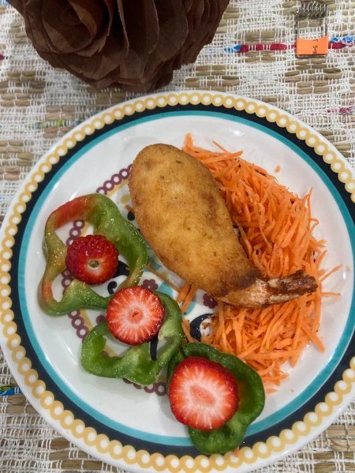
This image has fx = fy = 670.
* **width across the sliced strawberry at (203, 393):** 3.9 cm
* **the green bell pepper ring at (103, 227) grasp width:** 6.4 cm
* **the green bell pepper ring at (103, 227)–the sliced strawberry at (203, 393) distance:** 11.7 cm
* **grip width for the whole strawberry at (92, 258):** 3.0 cm
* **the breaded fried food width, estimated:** 4.7 cm
